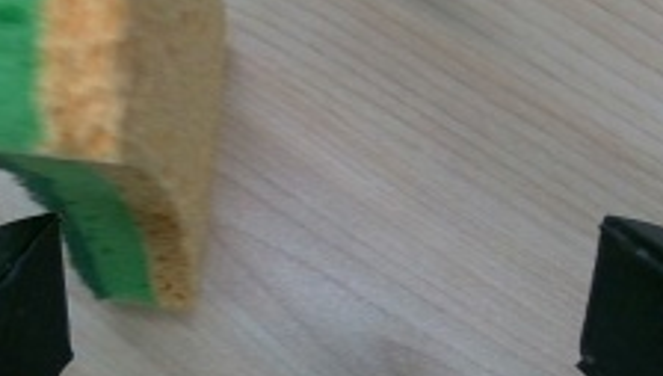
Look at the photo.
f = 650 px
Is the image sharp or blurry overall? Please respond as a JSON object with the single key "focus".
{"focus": "blurry"}

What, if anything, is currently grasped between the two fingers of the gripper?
Nothing is grasped

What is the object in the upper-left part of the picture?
It is a sponge with green and yellowish-tan layers.

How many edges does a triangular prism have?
Nine edges

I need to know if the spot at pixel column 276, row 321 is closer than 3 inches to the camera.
No

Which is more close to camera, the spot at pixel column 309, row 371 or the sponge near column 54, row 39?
Should be the sponge near column 54, row 39.

